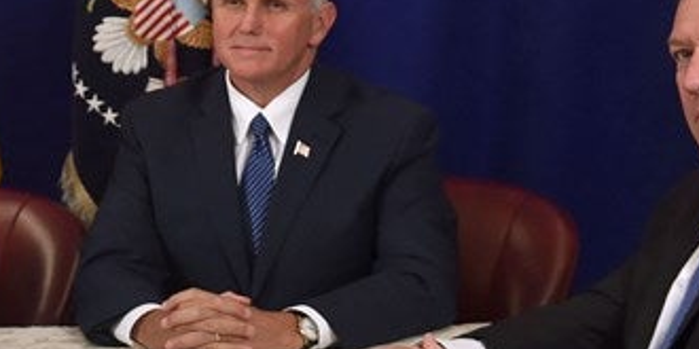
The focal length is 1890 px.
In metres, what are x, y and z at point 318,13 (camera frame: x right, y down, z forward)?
(-0.07, -0.35, 4.14)

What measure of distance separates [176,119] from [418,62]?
1.48m

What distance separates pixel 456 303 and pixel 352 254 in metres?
0.23

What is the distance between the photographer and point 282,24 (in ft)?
13.2

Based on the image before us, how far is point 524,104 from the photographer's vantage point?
5.42 metres

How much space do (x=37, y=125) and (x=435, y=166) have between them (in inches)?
74.7

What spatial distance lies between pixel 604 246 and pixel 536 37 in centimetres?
65

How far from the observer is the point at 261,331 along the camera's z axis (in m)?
3.23

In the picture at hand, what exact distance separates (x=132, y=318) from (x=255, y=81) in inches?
30.8

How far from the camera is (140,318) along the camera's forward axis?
3393 mm

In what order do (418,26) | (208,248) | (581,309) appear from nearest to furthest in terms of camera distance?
(581,309) < (208,248) < (418,26)

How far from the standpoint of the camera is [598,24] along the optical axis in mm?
5349

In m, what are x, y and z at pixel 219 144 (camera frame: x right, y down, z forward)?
(-0.27, -0.06, 3.92)

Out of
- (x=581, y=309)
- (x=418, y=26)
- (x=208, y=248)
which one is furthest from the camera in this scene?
(x=418, y=26)

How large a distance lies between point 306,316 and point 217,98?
2.66 feet

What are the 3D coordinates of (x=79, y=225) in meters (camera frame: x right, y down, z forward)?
(-0.58, 0.11, 4.03)

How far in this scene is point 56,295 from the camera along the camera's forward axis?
3.97 m

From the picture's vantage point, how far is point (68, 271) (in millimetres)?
3975

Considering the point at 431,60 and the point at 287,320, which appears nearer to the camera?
the point at 287,320

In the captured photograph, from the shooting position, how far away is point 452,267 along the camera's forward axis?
3.73 meters

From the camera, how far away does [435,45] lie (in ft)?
17.6

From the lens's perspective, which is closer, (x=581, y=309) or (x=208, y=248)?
(x=581, y=309)
